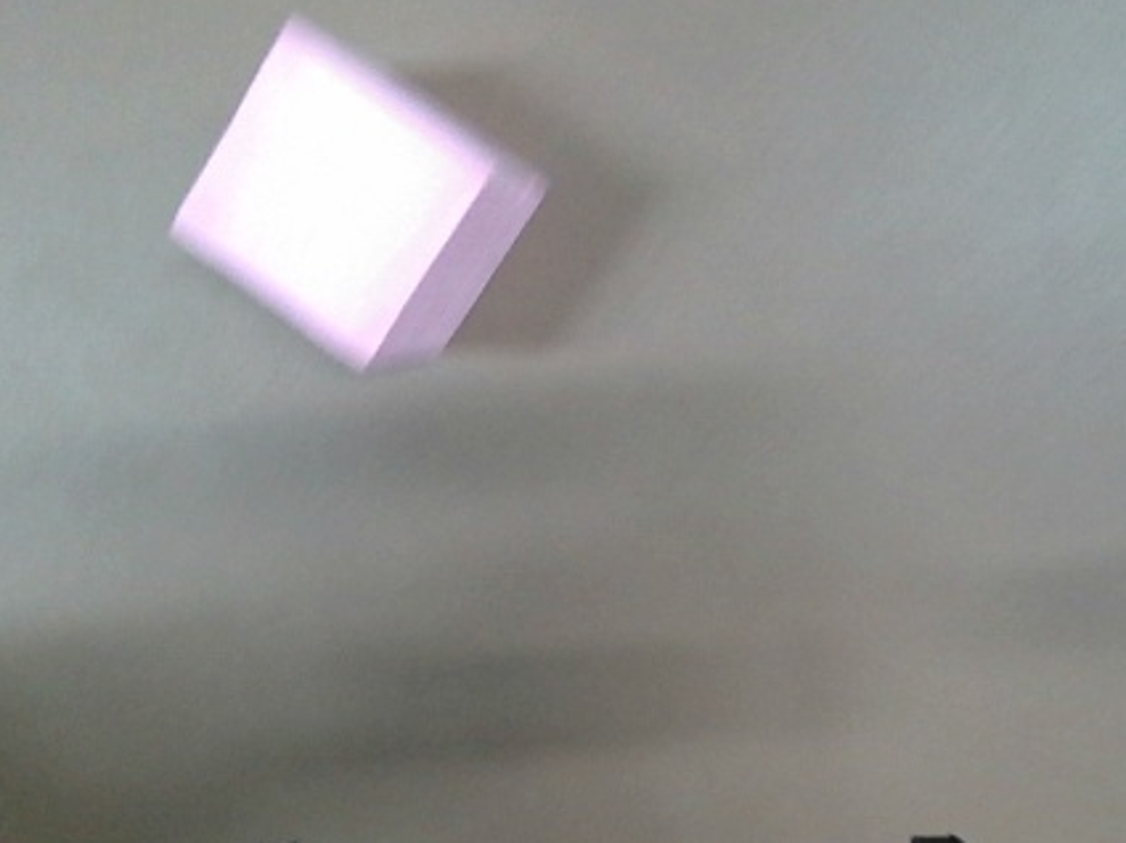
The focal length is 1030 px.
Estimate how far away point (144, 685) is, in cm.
35.5
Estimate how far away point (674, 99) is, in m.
0.300
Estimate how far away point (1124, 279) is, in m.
0.294
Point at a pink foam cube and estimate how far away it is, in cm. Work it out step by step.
Position in the image: (345, 197)
Endpoints: (230, 129), (479, 290)
Size in the image = √((479 - 230)² + (290 - 129)²) = 297 px
True size ≈ 7.7 cm
Distance from the camera = focal length · true size / size in the image = 1030 · 7.7 / 297 = 26.7 cm
